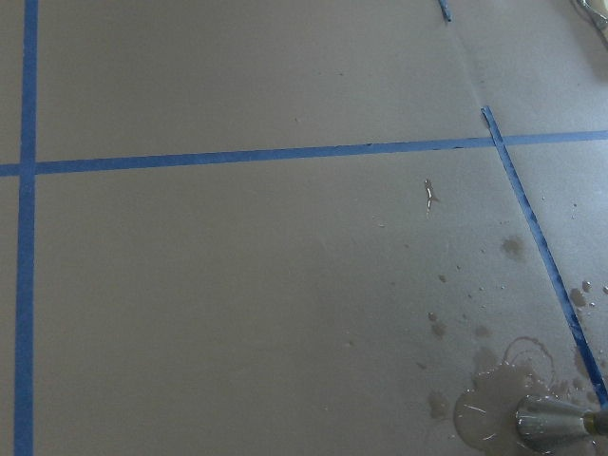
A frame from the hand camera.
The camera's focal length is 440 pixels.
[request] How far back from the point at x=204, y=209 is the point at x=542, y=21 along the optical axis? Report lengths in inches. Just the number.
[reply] 7
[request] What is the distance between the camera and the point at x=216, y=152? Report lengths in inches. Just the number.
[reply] 14
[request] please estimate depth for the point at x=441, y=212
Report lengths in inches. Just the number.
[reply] 15
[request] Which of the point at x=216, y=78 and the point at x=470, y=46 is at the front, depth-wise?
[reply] point at x=216, y=78
